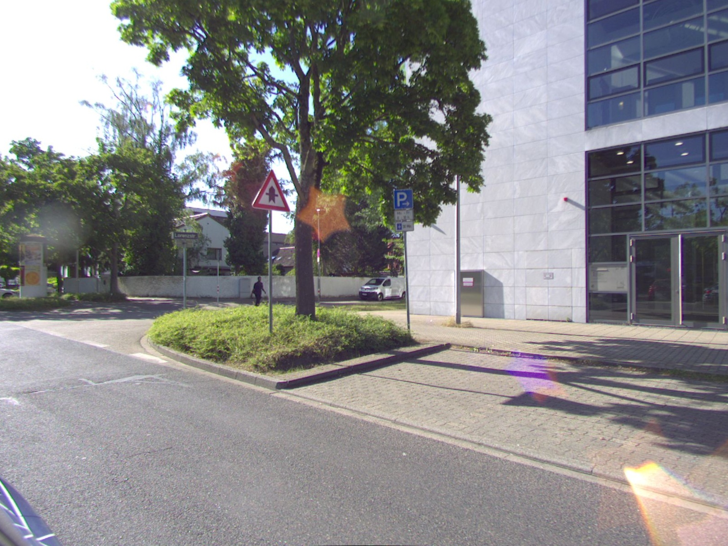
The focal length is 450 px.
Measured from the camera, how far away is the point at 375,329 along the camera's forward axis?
9096 millimetres

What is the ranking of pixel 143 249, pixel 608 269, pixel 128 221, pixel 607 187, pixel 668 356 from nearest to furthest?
pixel 668 356
pixel 608 269
pixel 607 187
pixel 128 221
pixel 143 249

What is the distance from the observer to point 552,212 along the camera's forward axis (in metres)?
14.7

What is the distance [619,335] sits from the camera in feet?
36.0

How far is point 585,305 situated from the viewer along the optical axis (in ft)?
46.0

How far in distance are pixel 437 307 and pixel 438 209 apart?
7240mm

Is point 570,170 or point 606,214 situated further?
point 606,214

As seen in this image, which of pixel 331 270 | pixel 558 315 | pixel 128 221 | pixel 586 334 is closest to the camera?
pixel 586 334

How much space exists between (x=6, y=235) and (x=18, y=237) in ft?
11.3

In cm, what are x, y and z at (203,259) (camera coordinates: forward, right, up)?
(4874, -1716, 142)

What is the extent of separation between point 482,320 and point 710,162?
7687 mm

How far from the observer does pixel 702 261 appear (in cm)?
1210

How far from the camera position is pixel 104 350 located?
9.73m

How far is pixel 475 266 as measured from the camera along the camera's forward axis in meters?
16.5

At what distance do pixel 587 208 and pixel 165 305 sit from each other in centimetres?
2379

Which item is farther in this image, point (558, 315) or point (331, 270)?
point (331, 270)

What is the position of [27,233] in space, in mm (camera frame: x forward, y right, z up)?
(28819, -21189, 2431)

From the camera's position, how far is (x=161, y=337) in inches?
386

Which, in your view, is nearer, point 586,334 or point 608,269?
point 586,334

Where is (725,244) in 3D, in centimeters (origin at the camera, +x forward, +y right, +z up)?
(1174, 943, 72)

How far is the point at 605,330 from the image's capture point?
39.3ft

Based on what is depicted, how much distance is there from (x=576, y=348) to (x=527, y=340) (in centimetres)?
135

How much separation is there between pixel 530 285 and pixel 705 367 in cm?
829
